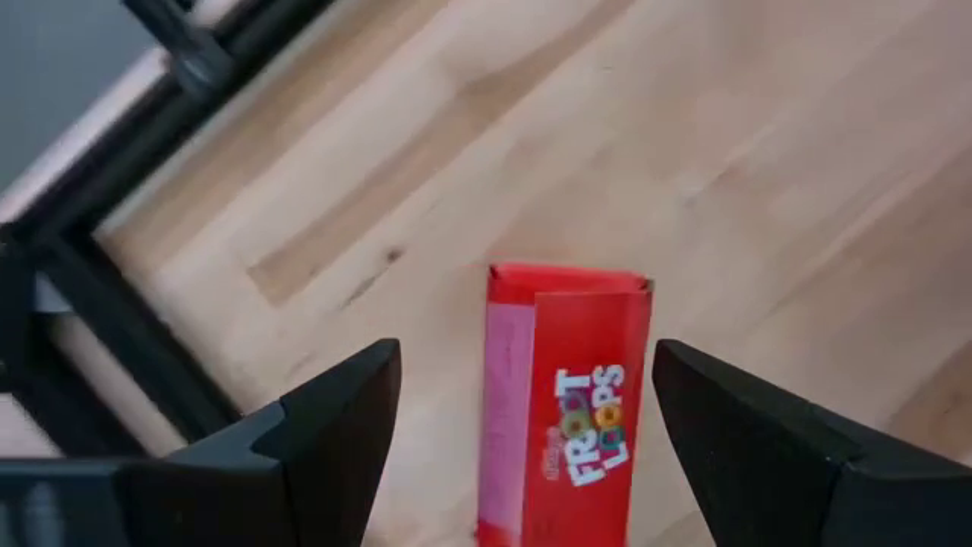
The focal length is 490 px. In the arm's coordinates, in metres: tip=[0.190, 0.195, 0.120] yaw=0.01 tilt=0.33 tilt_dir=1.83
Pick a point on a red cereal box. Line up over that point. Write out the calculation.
Red cereal box: at (562, 401)
Going straight down, the gripper lands at: (534, 363)
Error right in the picture ≈ 0.006 m
Error up in the picture ≈ -0.008 m
Picture right, in the arm's axes = (cos(yaw), sin(yaw)) = (cos(0.01), sin(0.01)) = (1.000, 0.010)
Picture up, in the arm's axes = (-sin(yaw), cos(yaw)) = (-0.010, 1.000)
Move = error right · picture right + error up · picture up = 0.006 · (1.000, 0.010) + (-0.008) · (-0.010, 1.000) = (0.006, -0.008) m
Target = tip + move = (0.190, 0.195) + (0.006, -0.008) = (0.196, 0.187) m
Distance to move = √(0.006² + (-0.008)²) = 0.010 m
Lined up before the move (within 0.02 m)? 0.010 < 0.02, so yes
